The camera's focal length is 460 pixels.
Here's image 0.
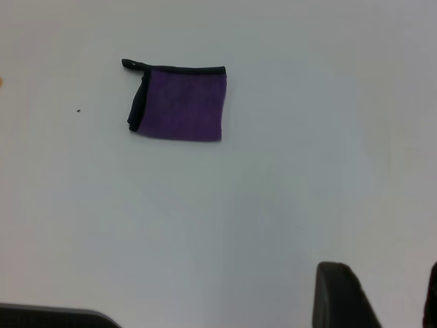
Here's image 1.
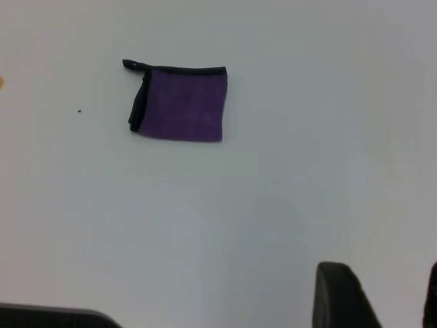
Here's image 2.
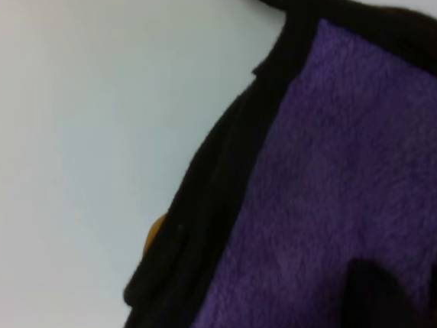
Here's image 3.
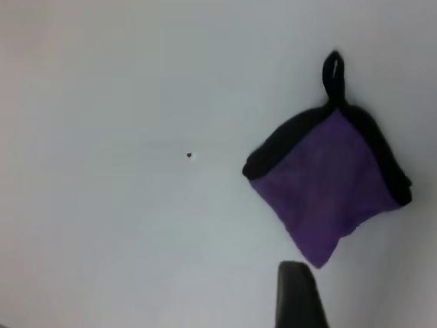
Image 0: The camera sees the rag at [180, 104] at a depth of 581mm.
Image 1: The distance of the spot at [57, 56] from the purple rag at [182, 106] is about 189mm.
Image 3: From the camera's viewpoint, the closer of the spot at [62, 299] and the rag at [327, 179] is the rag at [327, 179].
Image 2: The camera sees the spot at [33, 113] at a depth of 139mm.
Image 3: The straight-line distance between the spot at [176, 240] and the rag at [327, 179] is 143mm.
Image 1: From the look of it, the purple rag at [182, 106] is 580mm from the camera.
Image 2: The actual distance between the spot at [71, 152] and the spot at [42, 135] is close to 10mm.
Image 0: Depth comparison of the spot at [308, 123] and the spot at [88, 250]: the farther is the spot at [308, 123].
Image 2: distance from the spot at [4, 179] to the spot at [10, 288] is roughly 33mm
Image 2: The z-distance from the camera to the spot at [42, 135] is 139mm.
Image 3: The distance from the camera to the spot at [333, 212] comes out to 388mm.
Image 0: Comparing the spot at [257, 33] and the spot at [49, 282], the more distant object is the spot at [257, 33].
